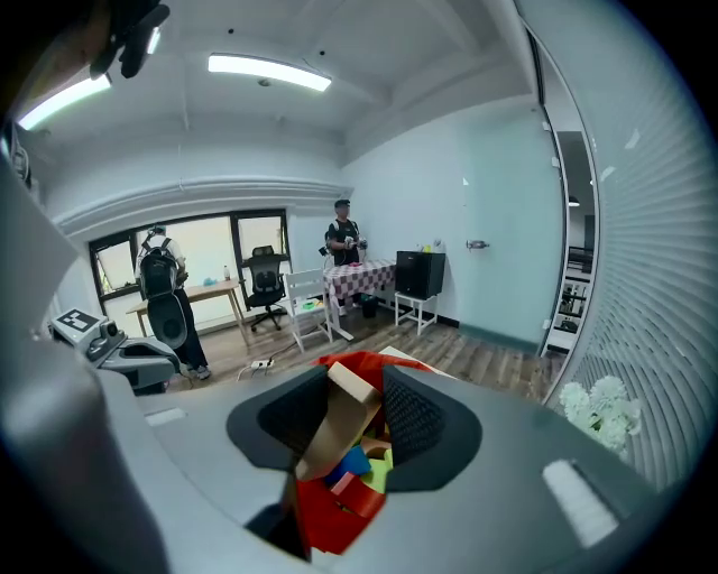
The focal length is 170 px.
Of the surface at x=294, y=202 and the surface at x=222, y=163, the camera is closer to the surface at x=222, y=163.
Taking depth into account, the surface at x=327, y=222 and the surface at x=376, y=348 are 2.48 metres apart.
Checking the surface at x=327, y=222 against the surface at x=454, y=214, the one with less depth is the surface at x=454, y=214.
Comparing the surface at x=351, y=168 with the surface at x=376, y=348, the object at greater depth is the surface at x=351, y=168.
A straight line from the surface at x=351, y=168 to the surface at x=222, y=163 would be 2.15 metres long.
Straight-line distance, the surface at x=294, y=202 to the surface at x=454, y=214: 2.52 metres.
